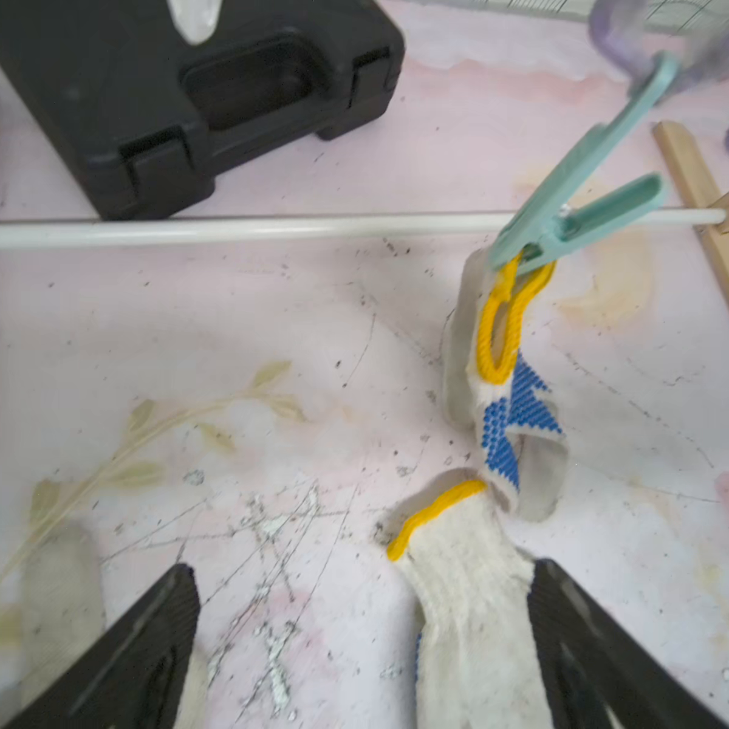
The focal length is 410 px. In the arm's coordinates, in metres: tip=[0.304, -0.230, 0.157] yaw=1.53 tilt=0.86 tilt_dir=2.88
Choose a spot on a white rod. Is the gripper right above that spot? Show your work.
White rod: at (231, 228)
Where the gripper would land: (299, 547)
Offset right in the image ≈ -0.052 m
Offset up in the image ≈ 0.171 m
Image right, in the arm's axes = (cos(yaw), sin(yaw)) = (cos(1.53), sin(1.53)) = (0.041, 0.999)
Image up, in the arm's axes = (-sin(yaw), cos(yaw)) = (-0.999, 0.041)
Move = offset right × image right + offset up × image up = -0.052 × (0.041, 0.999) + 0.171 × (-0.999, 0.041) = (-0.173, -0.045) m
Goal = tip + move = (0.304, -0.230) + (-0.173, -0.045) = (0.131, -0.275) m
Distance to move = √((-0.173)² + (-0.045)²) = 0.179 m
Lined up (within 0.02 m)? 0.179 ≥ 0.02, so no
